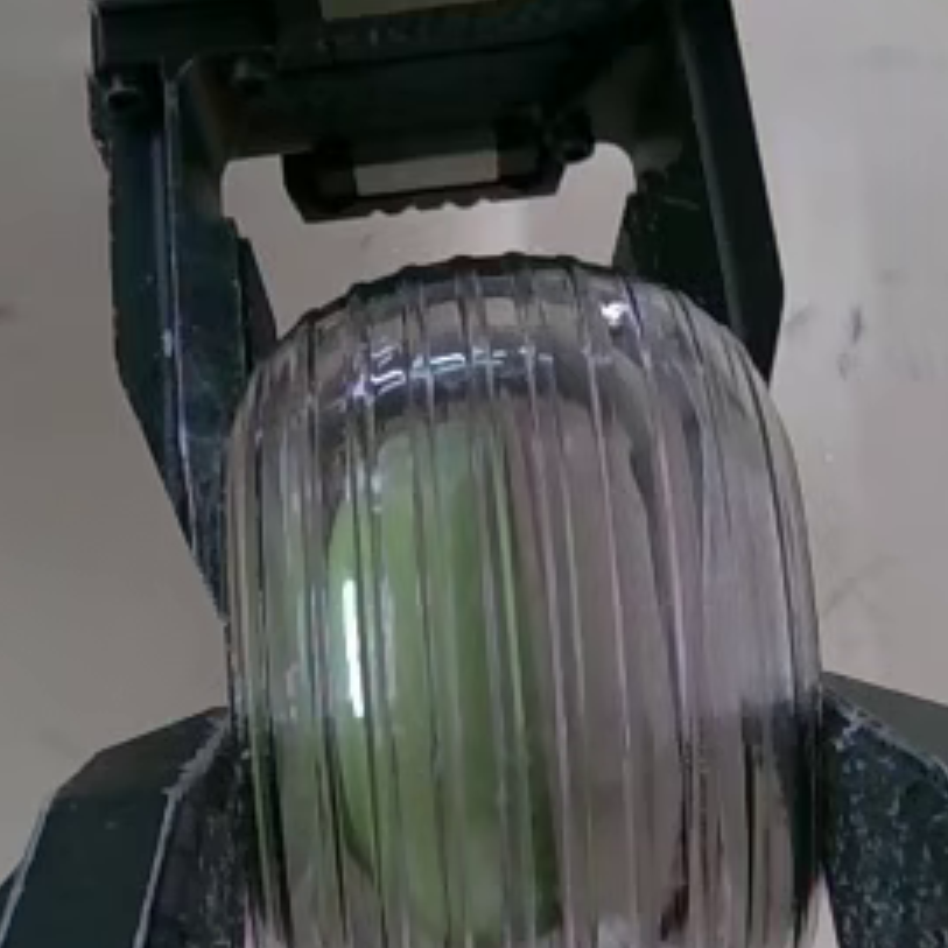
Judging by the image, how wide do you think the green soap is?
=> Around 1.5 centimeters.
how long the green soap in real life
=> Around 3.5 centimeters.
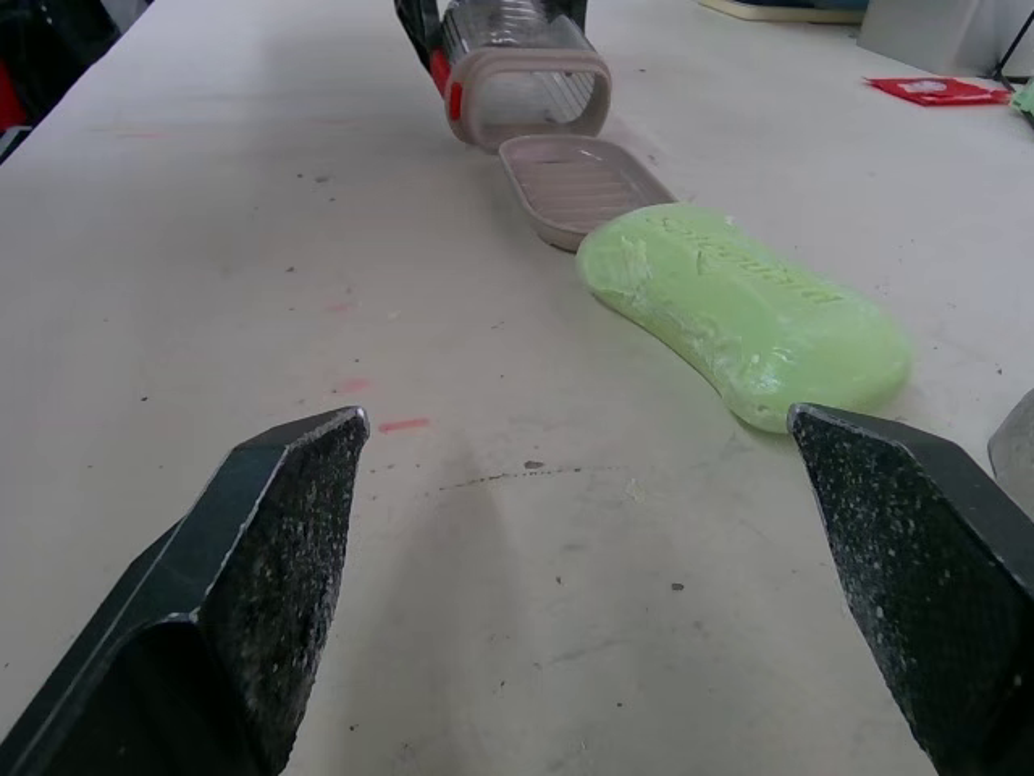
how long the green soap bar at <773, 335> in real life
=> Around 8.8 centimeters.
